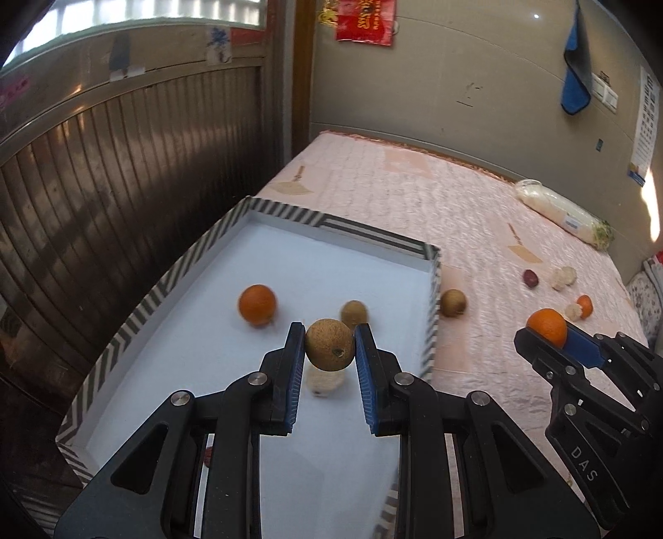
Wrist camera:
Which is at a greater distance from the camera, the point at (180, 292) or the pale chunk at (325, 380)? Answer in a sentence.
Out of the point at (180, 292) and the pale chunk at (325, 380), the one further from the camera is the point at (180, 292).
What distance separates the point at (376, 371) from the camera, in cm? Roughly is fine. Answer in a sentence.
The point at (376, 371) sits 8 cm from the camera.
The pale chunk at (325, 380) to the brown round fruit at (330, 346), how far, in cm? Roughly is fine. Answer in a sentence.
The distance from the pale chunk at (325, 380) to the brown round fruit at (330, 346) is 6 cm.
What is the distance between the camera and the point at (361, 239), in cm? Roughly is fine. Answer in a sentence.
The point at (361, 239) sits 27 cm from the camera.
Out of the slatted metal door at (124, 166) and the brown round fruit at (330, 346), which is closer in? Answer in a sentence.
Looking at the slatted metal door at (124, 166) and the brown round fruit at (330, 346), the camera sits closer to the brown round fruit.
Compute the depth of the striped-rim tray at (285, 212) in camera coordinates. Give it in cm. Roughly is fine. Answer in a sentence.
In this image, the depth of the striped-rim tray at (285, 212) is roughly 28 cm.
